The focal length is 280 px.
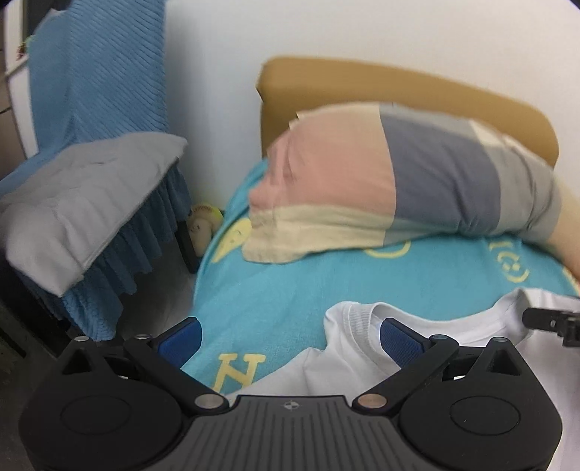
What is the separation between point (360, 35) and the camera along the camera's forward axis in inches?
20.67

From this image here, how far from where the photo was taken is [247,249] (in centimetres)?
26.2

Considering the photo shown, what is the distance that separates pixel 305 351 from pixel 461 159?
0.252 m

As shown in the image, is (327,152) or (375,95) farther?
(375,95)

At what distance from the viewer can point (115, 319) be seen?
0.445 meters

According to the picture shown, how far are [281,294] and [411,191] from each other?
0.157 meters

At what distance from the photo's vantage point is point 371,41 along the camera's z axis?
53.0cm

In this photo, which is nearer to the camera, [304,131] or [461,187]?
[461,187]

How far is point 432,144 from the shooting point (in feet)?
0.835

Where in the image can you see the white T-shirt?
(364, 361)

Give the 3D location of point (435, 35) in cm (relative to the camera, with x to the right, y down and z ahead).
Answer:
(35.5, -50.4, 48.3)

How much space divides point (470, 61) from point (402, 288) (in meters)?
0.679

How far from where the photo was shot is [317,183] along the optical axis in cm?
25.6

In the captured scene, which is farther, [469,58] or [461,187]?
[469,58]

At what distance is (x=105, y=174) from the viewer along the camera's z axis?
35.9 centimetres

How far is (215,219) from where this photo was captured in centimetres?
84.8

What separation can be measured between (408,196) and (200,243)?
2.186ft

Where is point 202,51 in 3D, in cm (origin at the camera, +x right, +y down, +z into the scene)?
(-22.9, -49.3, 59.3)
